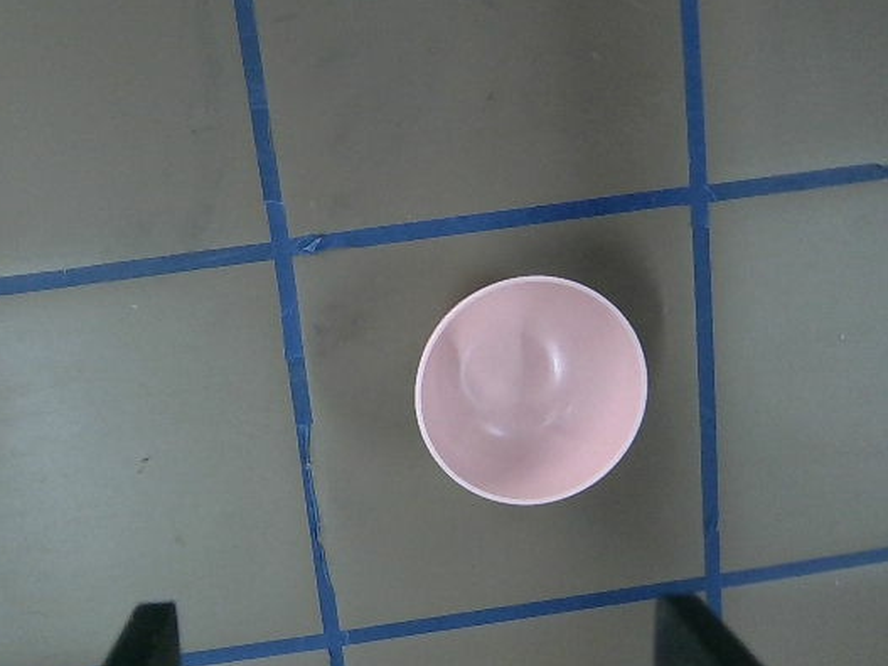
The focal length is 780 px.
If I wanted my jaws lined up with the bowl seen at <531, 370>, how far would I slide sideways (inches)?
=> right: 3.4
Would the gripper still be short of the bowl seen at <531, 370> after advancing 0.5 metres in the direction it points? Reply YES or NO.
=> NO
